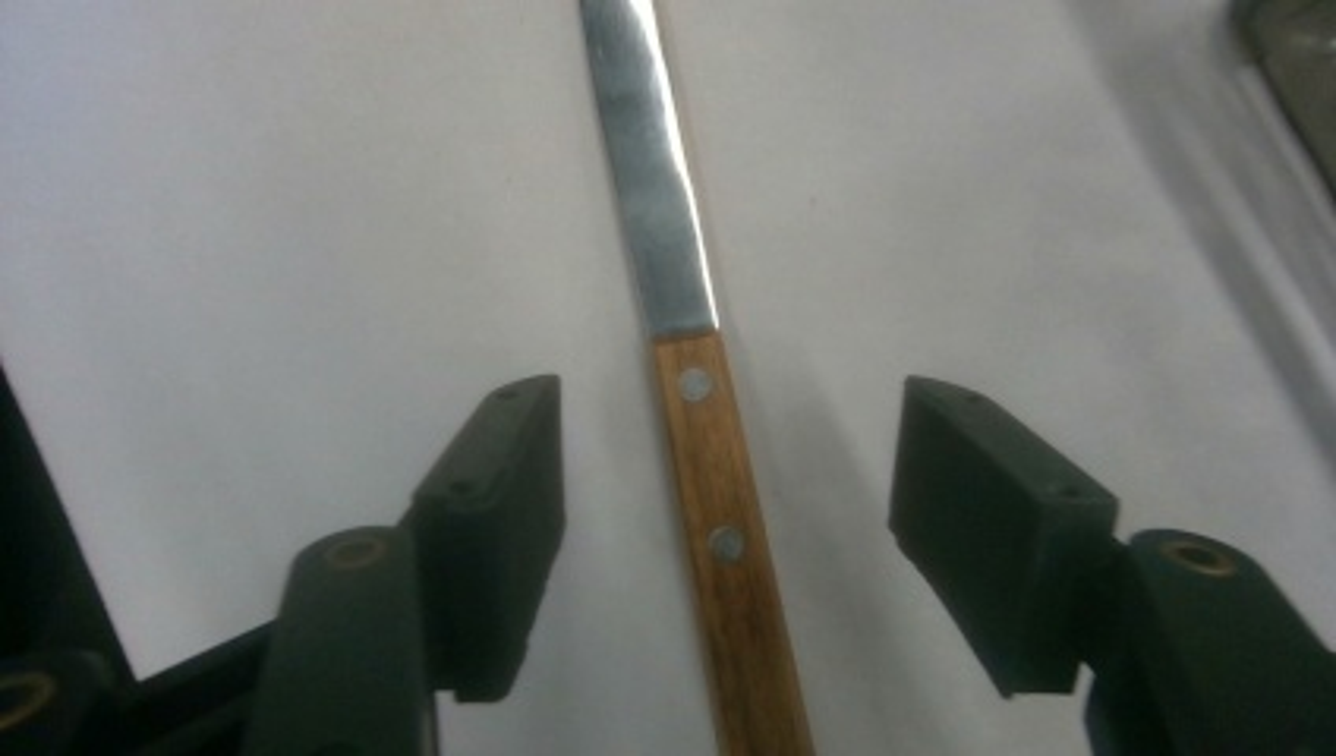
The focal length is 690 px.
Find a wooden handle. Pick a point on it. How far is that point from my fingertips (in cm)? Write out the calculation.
Where the fingertips would meet: at (721, 418), depth ~ 11.2 cm
Wooden handle: at (738, 612), depth ~ 11.3 cm
Ahead = object depth - fingertip depth = 11.3 - 11.2 = 0.1 cm
Right of the fingertips ~ 0.3 cm
Down from the fingertips ~ 3.2 cm
Distance = sqrt(ahead**2 + right**2 + down**2) = sqrt(0.1**2 + 0.3**2 + 3.2**2) = 3.2 cm
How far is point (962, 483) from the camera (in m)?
0.080
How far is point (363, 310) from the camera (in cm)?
13.3
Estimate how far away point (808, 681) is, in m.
0.125
